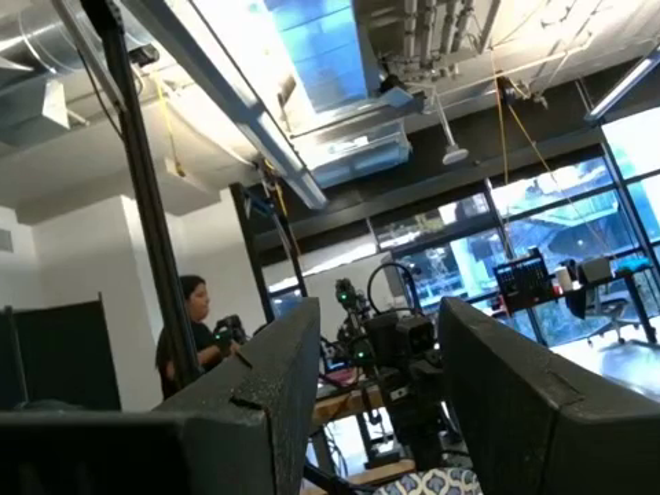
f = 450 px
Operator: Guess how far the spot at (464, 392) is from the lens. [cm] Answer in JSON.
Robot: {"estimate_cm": 8.8}
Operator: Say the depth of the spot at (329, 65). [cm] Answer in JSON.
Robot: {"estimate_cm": 309.1}
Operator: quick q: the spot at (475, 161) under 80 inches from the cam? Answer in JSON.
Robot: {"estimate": false}
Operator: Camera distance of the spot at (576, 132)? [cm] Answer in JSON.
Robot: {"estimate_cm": 462.7}
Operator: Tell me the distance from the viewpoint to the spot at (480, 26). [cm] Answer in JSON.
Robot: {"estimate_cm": 360.2}
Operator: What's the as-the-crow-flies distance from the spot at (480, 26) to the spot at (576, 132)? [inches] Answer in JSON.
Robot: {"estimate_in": 71.9}
